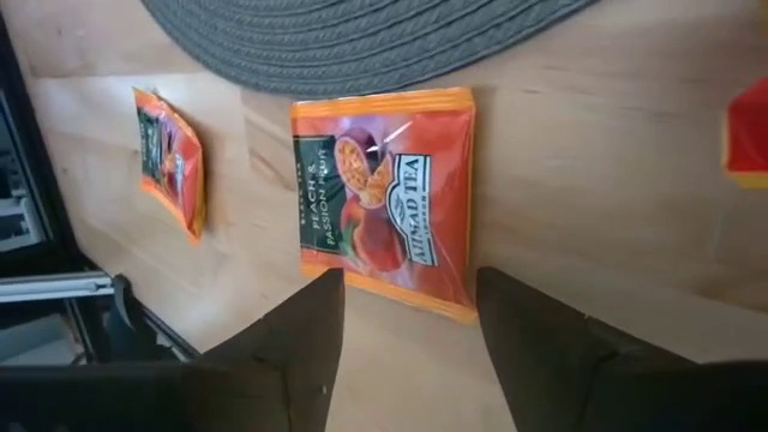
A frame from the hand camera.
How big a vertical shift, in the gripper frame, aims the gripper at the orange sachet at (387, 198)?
2 centimetres up
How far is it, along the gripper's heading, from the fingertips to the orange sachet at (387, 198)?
1 centimetre
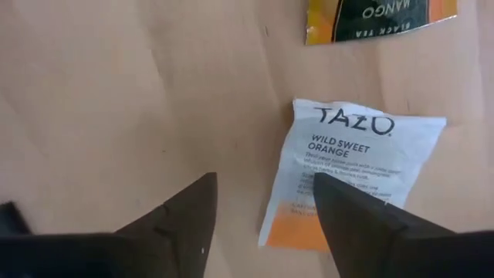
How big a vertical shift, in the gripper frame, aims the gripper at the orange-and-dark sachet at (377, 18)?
7 centimetres up
